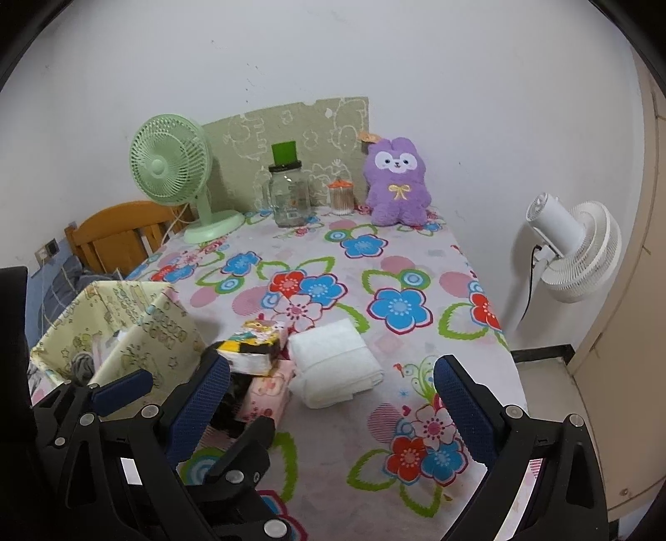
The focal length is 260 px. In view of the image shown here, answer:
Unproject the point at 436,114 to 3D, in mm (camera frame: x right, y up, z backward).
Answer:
(253, 408, -476)

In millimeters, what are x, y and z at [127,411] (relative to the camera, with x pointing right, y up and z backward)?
(-171, -106, -145)

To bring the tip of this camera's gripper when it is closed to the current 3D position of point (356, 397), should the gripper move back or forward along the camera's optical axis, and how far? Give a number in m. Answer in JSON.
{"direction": "forward", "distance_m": 0.086}

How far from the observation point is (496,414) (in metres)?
0.063

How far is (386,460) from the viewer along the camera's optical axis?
16.2cm

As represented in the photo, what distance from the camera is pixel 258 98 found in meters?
0.503

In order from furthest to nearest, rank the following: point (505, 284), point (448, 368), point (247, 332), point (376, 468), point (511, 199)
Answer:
point (505, 284), point (511, 199), point (247, 332), point (376, 468), point (448, 368)

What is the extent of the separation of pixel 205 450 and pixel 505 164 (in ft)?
2.649

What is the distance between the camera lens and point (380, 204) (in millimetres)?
495

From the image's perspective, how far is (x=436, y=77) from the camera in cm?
41.7

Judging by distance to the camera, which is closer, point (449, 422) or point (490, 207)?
point (449, 422)

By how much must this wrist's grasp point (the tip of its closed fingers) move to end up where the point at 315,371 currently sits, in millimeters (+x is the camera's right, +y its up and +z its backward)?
(-14, -36, -80)

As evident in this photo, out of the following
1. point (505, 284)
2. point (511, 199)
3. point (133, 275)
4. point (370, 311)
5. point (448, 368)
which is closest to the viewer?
point (448, 368)

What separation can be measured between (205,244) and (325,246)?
296mm

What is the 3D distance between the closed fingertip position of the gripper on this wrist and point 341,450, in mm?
106

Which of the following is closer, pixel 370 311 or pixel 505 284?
pixel 370 311

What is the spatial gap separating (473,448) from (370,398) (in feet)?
0.507

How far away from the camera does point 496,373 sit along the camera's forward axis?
20.9 centimetres

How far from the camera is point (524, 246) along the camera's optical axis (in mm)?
622

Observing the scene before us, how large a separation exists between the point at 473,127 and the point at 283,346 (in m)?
0.642

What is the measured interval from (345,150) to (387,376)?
0.537m

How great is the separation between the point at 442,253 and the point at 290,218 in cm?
31.5

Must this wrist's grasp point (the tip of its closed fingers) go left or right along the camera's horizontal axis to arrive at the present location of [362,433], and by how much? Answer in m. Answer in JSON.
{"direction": "right", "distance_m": 0.025}

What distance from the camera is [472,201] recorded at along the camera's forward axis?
0.586 metres

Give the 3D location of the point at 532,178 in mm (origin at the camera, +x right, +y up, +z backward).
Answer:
(561, 297, -503)

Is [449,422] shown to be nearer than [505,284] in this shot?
Yes

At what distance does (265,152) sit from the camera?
1.934 ft
